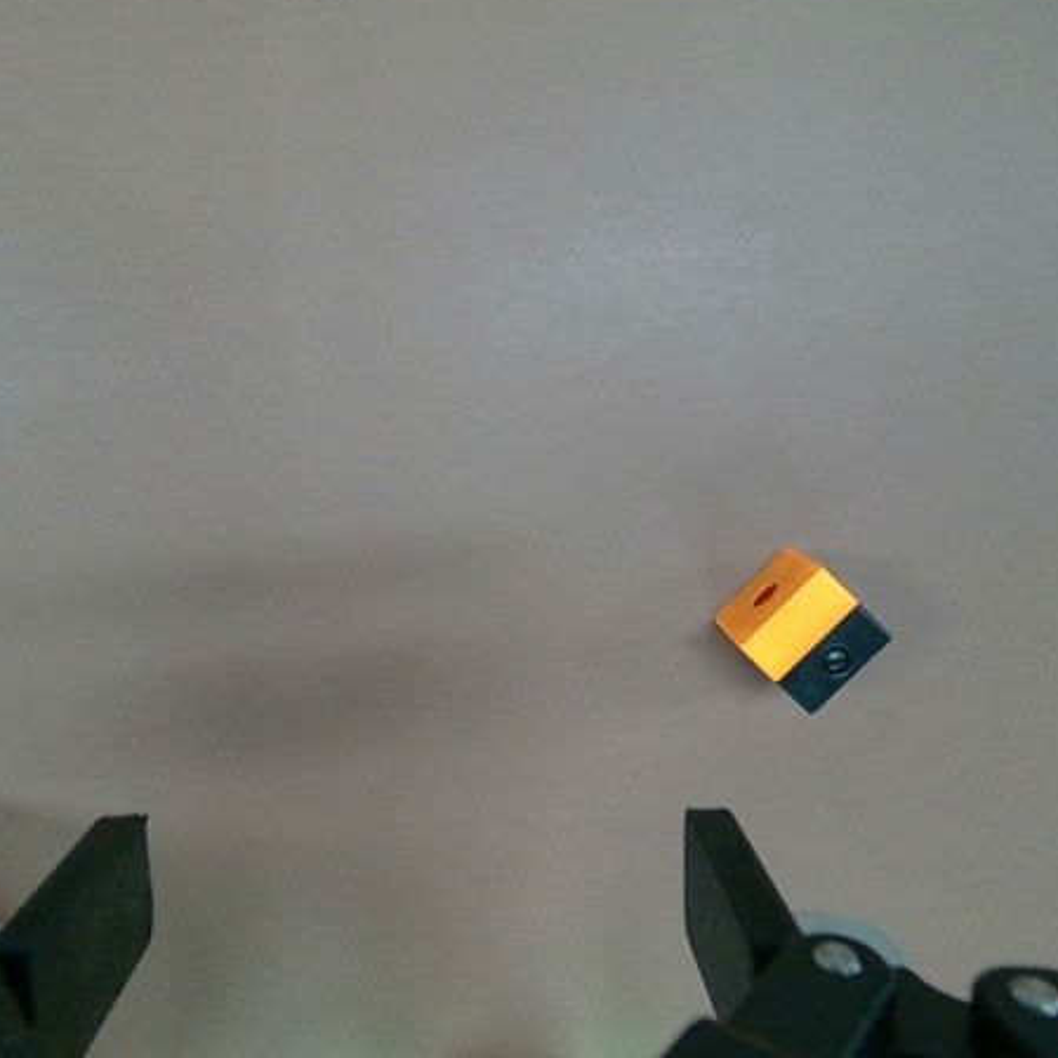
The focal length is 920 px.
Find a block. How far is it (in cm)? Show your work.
Location: (797, 623)
Edges: (754, 580), (852, 678)
Size in the image = sqrt((852 - 754)**2 + (678 - 580)**2) = 139 px
Physical size ~ 8.9 cm
Distance = focal length * physical size / size in the image = 920 * 8.9 / 139 = 58.9 cm
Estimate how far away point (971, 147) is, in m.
0.600
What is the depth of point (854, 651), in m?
0.567
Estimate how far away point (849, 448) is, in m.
0.626
